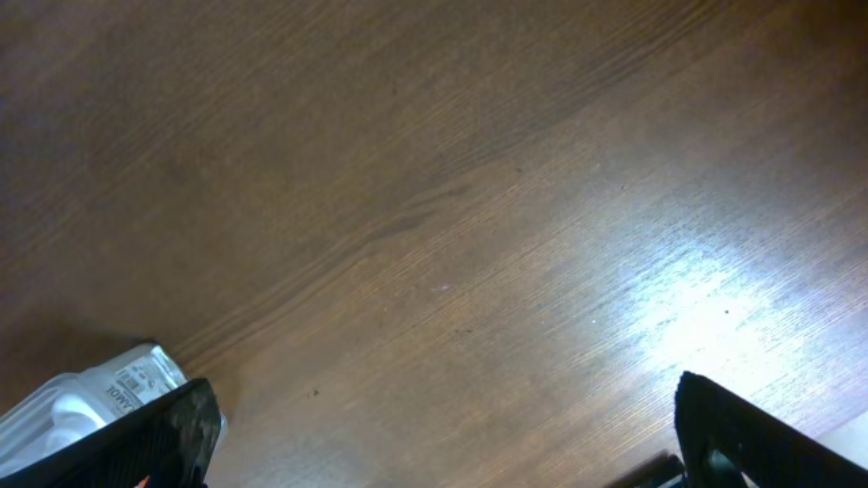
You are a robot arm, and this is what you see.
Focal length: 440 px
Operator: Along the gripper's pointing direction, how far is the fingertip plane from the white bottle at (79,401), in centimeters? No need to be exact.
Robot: about 15 centimeters
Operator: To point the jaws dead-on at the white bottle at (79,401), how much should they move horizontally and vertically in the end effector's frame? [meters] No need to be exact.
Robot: left: 0.24 meters; down: 0.15 meters
